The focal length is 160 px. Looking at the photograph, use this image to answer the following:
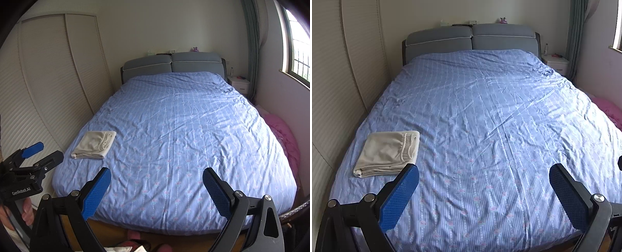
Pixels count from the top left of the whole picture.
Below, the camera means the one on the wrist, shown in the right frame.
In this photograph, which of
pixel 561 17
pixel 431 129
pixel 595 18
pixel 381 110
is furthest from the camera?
pixel 561 17

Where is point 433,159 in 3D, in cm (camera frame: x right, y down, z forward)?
(-14.5, 14.4, 65.4)

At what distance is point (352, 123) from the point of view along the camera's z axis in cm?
138.8

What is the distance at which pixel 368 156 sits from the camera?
2.129 feet

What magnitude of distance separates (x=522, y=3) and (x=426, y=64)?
1630mm

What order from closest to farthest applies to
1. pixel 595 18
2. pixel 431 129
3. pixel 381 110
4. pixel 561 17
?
pixel 431 129 → pixel 381 110 → pixel 595 18 → pixel 561 17

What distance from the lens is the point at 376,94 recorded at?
191.4 cm

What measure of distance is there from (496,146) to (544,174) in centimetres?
24.0

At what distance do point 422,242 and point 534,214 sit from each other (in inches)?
15.55

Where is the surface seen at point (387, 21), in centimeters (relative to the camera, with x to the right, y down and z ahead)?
(-125.0, -153.7, 177.3)

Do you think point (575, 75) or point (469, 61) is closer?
point (469, 61)

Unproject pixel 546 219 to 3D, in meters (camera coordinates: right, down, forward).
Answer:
(0.263, 0.332, 0.427)

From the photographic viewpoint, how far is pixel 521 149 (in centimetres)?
66.3

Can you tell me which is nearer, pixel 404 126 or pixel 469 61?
pixel 404 126

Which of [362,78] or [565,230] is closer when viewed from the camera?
[565,230]

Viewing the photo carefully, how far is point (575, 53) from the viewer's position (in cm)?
172.2

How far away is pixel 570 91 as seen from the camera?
104.8cm

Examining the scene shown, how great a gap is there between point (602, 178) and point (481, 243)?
1.837ft

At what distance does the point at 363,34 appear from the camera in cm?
142.8

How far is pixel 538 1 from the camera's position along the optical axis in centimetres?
159.9

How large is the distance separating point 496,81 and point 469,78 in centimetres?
22.2

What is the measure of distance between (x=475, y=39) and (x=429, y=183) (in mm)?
1809

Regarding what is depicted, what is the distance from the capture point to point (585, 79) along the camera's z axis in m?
1.727
